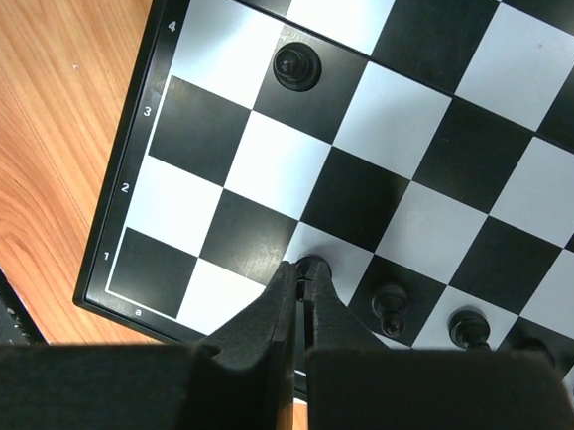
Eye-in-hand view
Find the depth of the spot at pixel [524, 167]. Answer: 0.144 meters
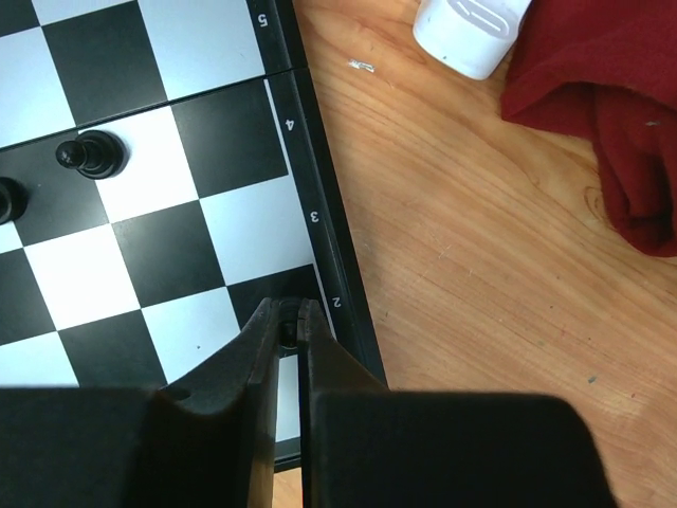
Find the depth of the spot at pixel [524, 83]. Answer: 0.149 meters
